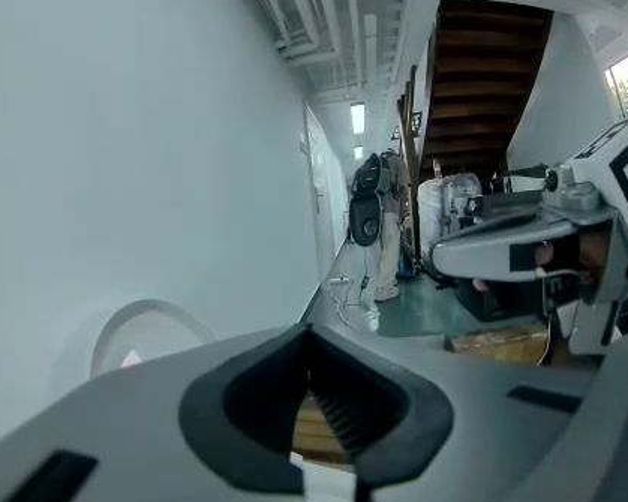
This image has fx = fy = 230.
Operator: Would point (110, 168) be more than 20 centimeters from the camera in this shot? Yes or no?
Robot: Yes
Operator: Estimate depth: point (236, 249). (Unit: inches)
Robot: From where the picture was taken, point (236, 249) is about 34.0 inches away.
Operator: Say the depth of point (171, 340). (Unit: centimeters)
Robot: In camera coordinates, point (171, 340) has a depth of 44.8 centimeters.
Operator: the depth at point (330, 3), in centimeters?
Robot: The distance between the lens and point (330, 3) is 91.8 centimeters.
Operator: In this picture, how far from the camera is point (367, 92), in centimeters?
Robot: The depth of point (367, 92) is 245.1 centimeters.
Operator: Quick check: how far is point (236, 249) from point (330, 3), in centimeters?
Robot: Straight-line distance, point (236, 249) to point (330, 3): 160.0 centimeters.
